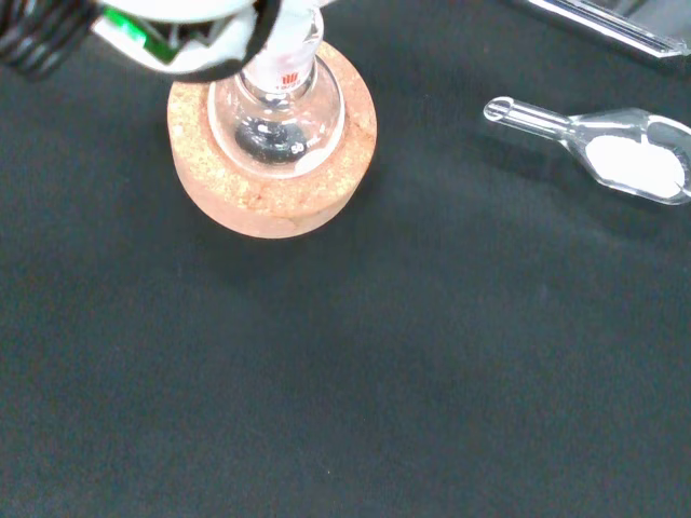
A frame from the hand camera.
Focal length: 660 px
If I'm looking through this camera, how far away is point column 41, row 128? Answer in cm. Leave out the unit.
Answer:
25.8
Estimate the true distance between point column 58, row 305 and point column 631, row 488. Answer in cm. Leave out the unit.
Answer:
23.6
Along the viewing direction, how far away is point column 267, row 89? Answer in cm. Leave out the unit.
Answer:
22.0
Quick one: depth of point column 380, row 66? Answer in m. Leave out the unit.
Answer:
0.298
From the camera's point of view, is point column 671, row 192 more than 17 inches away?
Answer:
no
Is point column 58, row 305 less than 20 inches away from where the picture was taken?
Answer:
yes
